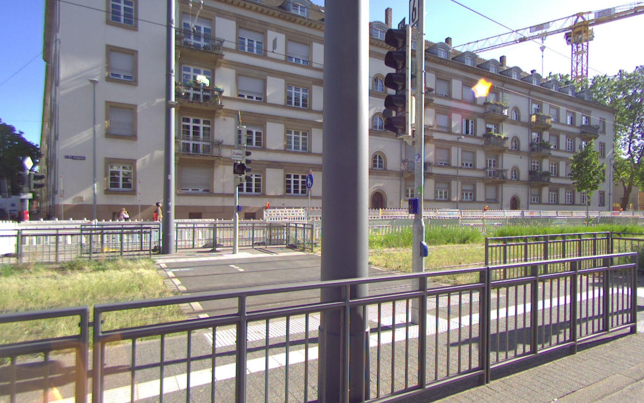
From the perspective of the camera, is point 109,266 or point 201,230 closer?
point 109,266

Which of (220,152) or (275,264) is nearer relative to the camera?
(275,264)

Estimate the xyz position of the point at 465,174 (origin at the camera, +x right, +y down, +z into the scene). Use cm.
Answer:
(1434, -256, 3602)

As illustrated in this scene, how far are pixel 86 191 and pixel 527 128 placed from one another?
140ft

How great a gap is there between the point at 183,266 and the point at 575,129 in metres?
52.7

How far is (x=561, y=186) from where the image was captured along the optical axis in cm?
4449

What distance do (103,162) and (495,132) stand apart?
34.6m

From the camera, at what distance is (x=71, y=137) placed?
67.4 feet

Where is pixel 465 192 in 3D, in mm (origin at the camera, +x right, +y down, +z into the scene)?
(14520, -918, 36541)

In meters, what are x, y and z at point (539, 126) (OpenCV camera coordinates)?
(25.49, -8.44, 42.19)

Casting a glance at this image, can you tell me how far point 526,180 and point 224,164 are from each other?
1333 inches

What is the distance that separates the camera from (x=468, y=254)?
36.7 ft

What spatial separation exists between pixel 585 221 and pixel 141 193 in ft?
90.6

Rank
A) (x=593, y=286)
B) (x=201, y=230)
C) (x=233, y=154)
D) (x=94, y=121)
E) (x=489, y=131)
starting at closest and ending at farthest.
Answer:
1. (x=593, y=286)
2. (x=233, y=154)
3. (x=201, y=230)
4. (x=94, y=121)
5. (x=489, y=131)

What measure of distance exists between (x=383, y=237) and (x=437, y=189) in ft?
70.9

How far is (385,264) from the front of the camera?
953cm

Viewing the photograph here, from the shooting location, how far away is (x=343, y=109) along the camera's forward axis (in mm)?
2485

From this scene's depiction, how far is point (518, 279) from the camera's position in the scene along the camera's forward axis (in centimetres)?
749

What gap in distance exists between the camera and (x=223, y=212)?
2455 cm

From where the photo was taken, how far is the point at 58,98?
66.6 feet

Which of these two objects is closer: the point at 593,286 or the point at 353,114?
the point at 353,114

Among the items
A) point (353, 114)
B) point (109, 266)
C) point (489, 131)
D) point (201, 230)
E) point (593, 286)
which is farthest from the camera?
point (489, 131)

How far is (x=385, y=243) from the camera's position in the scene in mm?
15004
